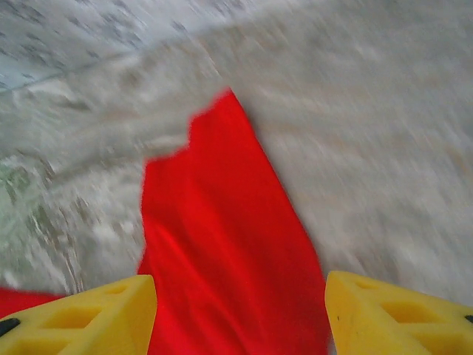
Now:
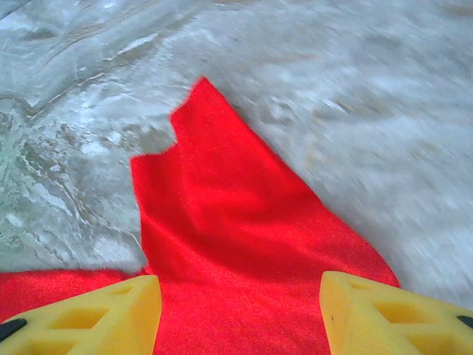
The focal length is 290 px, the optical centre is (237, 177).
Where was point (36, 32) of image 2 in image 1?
[73, 103]
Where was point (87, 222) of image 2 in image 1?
hidden
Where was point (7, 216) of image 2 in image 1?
[5, 273]
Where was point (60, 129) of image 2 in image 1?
[75, 201]
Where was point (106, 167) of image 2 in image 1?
[113, 253]
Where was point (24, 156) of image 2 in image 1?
[34, 217]
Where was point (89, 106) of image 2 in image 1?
[108, 187]
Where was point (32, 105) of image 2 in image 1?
[53, 169]
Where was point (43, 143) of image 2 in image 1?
[57, 211]
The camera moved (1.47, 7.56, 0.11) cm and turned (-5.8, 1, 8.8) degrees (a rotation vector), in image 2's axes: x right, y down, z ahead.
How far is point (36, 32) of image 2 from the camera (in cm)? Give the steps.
In image 1: (73, 103)
Lens distortion: small
Corrected for the turn = (73, 103) rotated by (5.8, -1, -8.8) degrees = (50, 98)
Disparity in y = 98 - 32 = 66 px
Pixels from centre = 98 - 177 = -79 px
Depth = (focal length · move down - pixels from centre · move ahead) / disparity = (290 · 7.56 - (-79) · 0.11) / 66 = (2192.4 - (-8.69)) / 66 = 2201.09 / 66 = 33.3 cm
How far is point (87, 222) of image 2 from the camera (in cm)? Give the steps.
In image 1: hidden, so can't triangulate
Depth ≈ 30.3 cm
